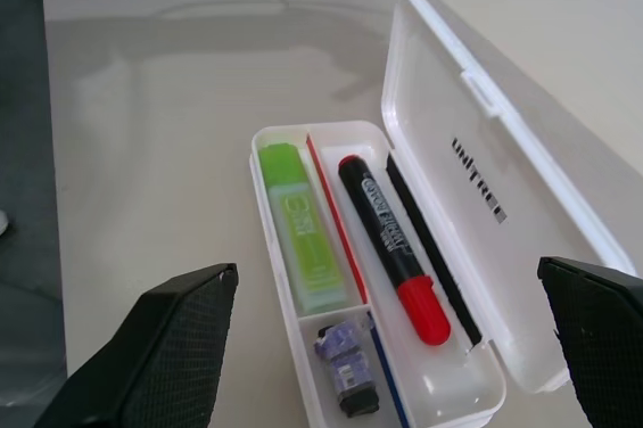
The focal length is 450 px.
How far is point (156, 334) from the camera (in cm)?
6.6
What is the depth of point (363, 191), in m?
0.267
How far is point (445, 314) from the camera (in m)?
0.243
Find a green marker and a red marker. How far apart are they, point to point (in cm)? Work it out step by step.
Green marker: pixel (314, 274), depth ≈ 23.4 cm
Red marker: pixel (413, 286), depth ≈ 23.2 cm
Difference across the image ≈ 5.2 cm
Depth difference = 23.4 - 23.2 = 0.2 cm
Distance = √(difference across the image² + depth difference²) = √(5.2² + 0.2²) = 5.2 cm
